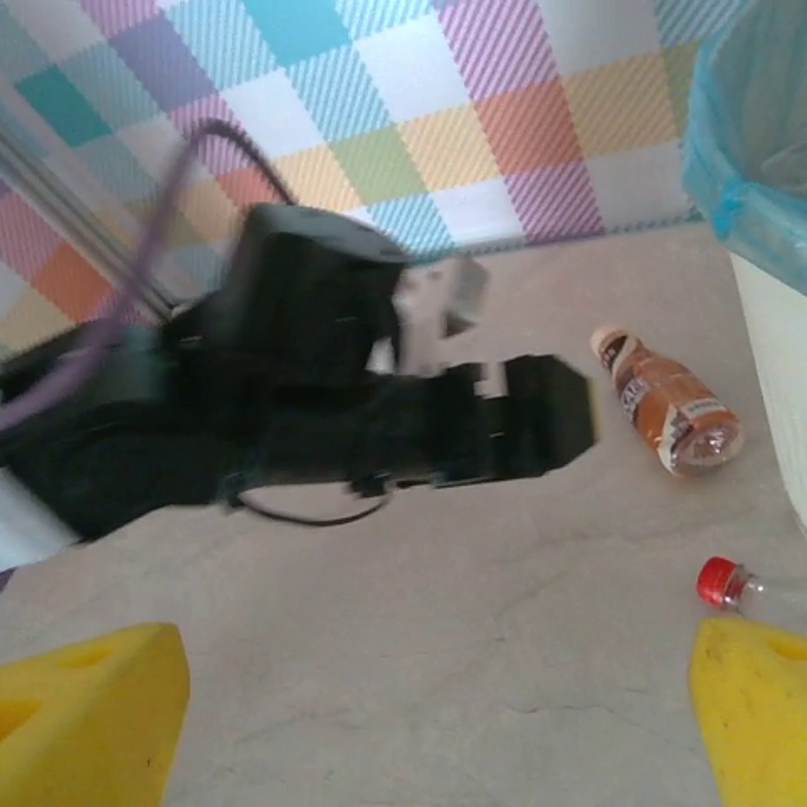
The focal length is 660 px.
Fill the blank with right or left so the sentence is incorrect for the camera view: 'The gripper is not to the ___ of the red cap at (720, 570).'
left
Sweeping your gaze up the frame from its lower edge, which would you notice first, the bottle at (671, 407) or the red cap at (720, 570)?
the red cap
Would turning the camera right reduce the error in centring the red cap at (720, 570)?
yes
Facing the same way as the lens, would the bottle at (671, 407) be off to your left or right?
right
